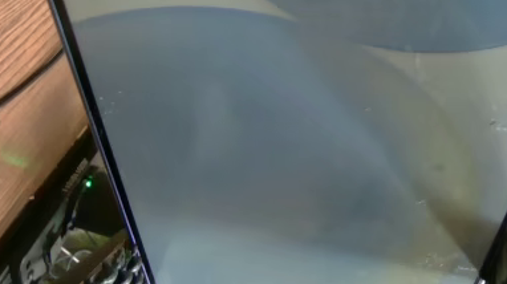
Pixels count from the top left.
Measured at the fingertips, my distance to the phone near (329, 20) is 5.6 centimeters.
